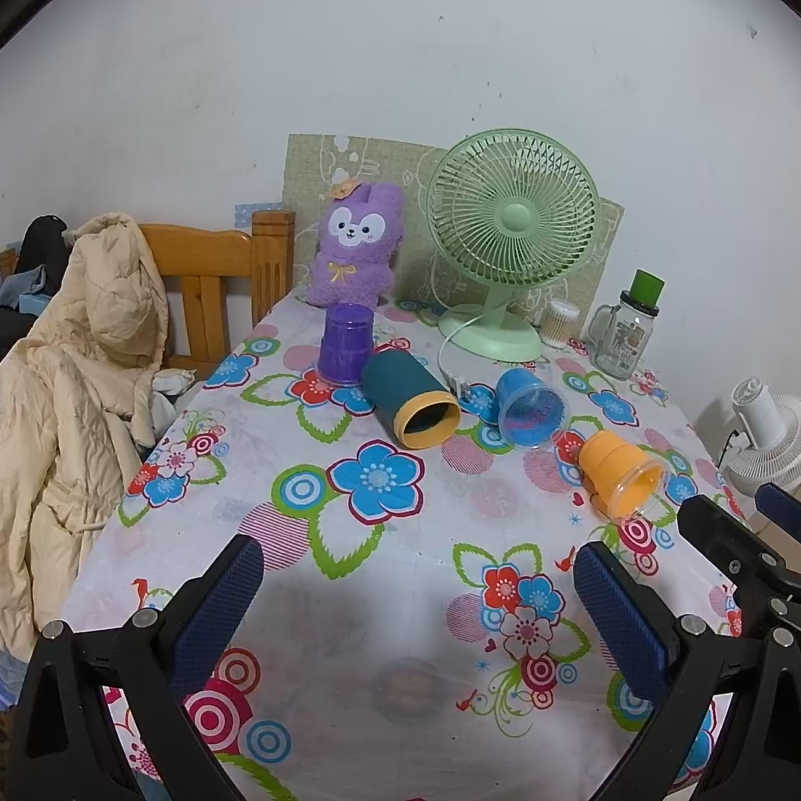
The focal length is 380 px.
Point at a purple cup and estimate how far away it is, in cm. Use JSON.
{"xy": [348, 334], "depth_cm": 38.9}
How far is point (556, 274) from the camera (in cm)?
44.3
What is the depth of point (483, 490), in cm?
33.9
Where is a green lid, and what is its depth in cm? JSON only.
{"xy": [646, 288], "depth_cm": 49.4}
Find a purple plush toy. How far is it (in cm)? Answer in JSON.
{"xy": [361, 229], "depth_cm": 51.5}
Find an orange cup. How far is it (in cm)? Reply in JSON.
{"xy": [622, 474], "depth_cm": 30.6}
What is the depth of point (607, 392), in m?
0.54
